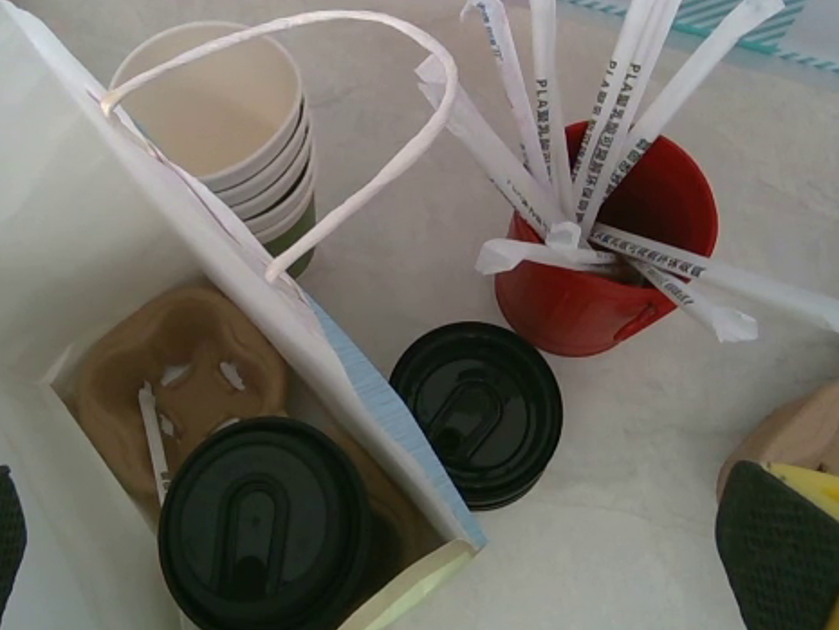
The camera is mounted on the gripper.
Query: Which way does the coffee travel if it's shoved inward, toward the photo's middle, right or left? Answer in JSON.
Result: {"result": "right"}
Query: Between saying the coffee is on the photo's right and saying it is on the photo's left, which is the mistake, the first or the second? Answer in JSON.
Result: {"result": "the first"}
